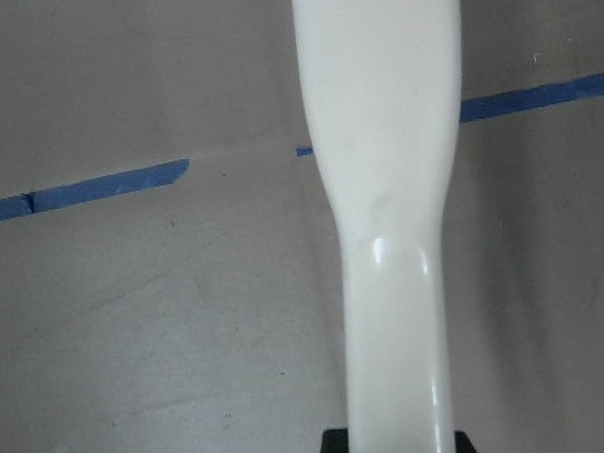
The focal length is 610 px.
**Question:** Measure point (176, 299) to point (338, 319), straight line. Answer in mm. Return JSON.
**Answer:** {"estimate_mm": 78}

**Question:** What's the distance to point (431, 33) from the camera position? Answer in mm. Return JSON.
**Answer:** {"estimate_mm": 142}

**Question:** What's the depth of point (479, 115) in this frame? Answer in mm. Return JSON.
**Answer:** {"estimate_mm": 282}

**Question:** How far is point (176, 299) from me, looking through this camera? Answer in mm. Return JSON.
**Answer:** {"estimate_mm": 293}

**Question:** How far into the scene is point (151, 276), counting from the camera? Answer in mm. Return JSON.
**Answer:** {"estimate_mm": 295}

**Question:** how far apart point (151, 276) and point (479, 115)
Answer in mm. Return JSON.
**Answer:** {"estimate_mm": 173}

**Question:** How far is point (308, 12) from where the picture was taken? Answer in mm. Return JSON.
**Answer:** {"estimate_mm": 146}

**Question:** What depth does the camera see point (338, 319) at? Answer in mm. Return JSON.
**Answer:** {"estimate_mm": 284}

